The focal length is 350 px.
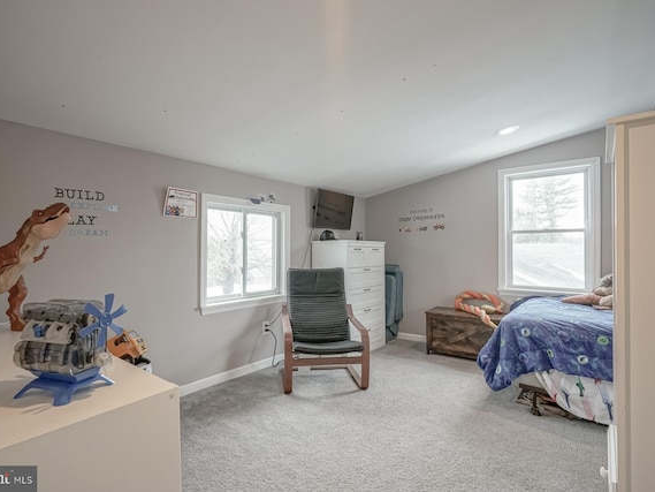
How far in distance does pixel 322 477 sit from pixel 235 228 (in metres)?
2.29

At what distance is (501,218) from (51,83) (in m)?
4.21

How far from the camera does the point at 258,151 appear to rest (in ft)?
9.56

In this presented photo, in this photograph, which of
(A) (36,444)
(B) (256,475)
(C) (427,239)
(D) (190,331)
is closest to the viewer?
(A) (36,444)

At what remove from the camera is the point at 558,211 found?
12.8 ft

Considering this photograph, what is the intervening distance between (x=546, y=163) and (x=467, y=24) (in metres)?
2.78

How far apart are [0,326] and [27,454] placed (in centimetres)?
159

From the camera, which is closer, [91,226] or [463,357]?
[91,226]

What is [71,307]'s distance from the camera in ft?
3.07

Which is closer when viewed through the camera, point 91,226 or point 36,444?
point 36,444

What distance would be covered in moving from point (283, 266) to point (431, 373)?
6.08 feet

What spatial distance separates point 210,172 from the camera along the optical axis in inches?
121

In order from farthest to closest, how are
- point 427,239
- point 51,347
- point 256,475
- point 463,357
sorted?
point 427,239 → point 463,357 → point 256,475 → point 51,347

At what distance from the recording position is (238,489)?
69.9 inches

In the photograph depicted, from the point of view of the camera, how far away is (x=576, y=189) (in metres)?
3.80

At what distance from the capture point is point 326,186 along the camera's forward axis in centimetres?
421

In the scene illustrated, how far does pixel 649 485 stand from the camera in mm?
1028

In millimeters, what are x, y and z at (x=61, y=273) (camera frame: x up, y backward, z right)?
(-173, -2184, -1670)

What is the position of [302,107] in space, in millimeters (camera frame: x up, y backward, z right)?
(918, -2317, -168)

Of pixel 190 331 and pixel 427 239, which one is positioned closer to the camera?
pixel 190 331

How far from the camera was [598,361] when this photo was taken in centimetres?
229

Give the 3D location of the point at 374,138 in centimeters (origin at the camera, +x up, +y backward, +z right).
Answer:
(93, -303, 41)

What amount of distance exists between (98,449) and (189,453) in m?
1.52
